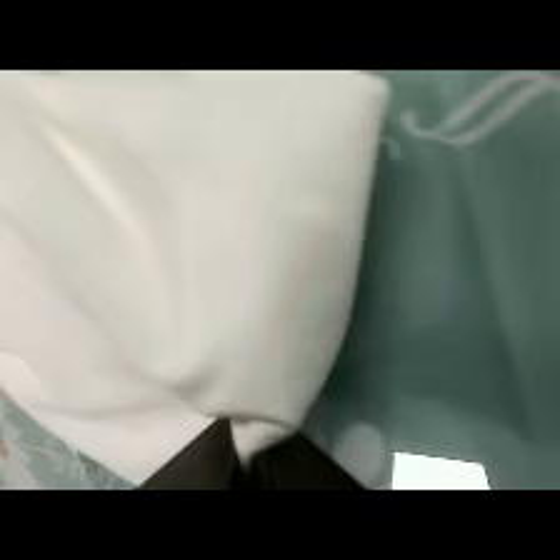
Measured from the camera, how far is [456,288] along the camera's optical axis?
0.422ft

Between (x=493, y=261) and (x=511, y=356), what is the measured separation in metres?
0.022

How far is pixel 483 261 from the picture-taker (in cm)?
12.1

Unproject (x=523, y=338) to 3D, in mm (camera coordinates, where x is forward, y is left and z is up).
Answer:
(122, -59, -6)

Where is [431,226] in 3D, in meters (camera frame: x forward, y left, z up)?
(0.127, -0.042, 0.019)

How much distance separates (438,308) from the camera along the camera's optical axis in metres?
0.134

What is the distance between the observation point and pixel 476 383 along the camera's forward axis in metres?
0.134

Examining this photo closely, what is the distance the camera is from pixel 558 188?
106mm

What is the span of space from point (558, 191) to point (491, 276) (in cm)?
2.2

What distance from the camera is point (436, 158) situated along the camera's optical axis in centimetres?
12.0

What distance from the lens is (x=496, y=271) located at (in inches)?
4.72

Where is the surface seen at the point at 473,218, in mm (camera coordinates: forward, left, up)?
(119, -48, 19)

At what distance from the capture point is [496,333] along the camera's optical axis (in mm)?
126

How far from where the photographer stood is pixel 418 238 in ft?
0.429

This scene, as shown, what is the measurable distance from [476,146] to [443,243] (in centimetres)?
2.2

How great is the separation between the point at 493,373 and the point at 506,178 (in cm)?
4.4
